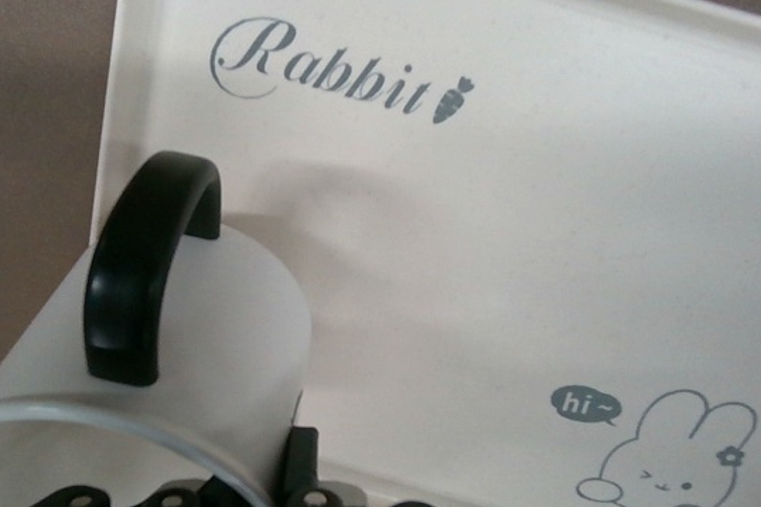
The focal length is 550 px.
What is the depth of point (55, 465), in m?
0.168
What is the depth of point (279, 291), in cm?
17.2
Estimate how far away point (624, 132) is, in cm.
17.7
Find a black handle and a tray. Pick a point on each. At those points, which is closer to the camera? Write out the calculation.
Black handle: pixel (171, 197), depth: about 11.7 cm
Tray: pixel (492, 145), depth: about 18.3 cm
Comparison: 11.7 < 18.3
Closer to the camera: black handle
